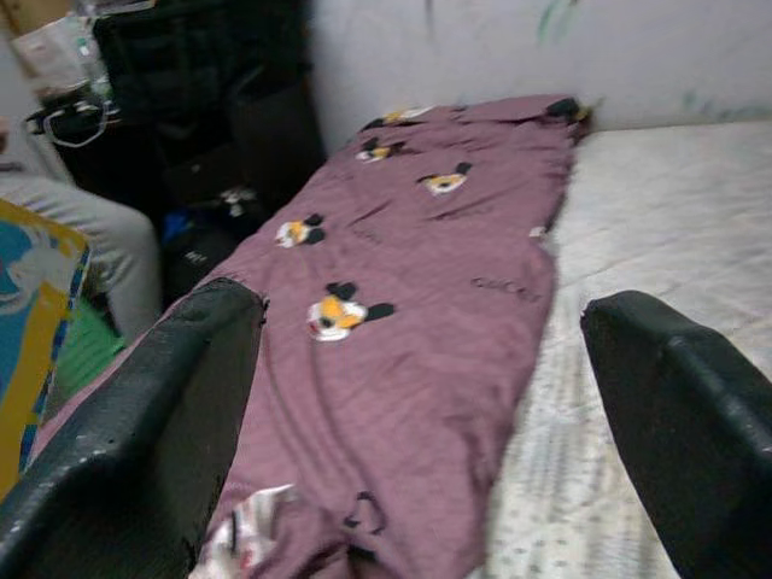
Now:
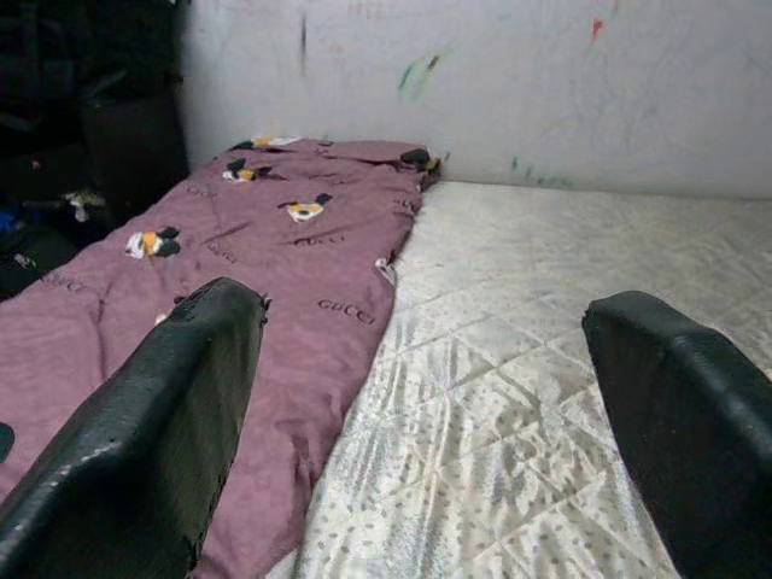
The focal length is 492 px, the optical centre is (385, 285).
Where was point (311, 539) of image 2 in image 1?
[493, 553]
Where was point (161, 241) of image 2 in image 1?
[307, 229]
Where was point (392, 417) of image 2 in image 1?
[572, 411]
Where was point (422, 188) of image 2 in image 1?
[574, 143]
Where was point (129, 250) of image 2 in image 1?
[279, 240]
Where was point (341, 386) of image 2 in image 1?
[510, 375]
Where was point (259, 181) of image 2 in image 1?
[395, 157]
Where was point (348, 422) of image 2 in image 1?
[519, 416]
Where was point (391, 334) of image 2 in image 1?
[558, 314]
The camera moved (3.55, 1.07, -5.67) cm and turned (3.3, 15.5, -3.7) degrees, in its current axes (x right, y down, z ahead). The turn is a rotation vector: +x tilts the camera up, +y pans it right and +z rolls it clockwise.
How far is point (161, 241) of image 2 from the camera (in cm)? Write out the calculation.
Same point in image 1: (307, 229)
Lens distortion: small
With the camera's turn undone = (307, 229) rotated by (-3.3, -15.5, 3.7) degrees = (165, 244)
Disparity in x = 165 - 161 = 4 px, too small to triangulate
Depth ≈ 98.9 cm
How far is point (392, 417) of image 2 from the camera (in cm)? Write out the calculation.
Same point in image 1: (572, 411)
Lens distortion: small
With the camera's turn undone = (572, 411) rotated by (-3.3, -15.5, 3.7) degrees = (424, 440)
Disparity in x = 424 - 392 = 32 px
Pixels from centre = 424 - 385 = 39 px
Depth = (focal length × move right - pixels from centre × move ahead) / disparity = (492 × 3.55 - 39 × (-5.67)) / 32 = (1746.6 - (-221.13)) / 32 = 1967.73 / 32 = 61.5 cm
